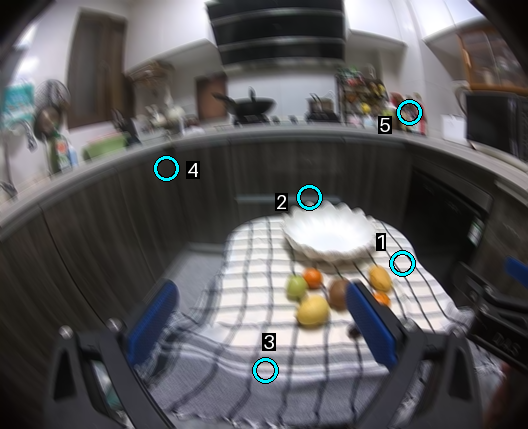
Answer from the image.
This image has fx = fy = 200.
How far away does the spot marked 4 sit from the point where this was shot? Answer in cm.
105.5cm
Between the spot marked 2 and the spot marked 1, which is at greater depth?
the spot marked 2
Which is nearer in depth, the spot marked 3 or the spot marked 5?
the spot marked 3
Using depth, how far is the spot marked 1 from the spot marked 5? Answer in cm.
96.1cm
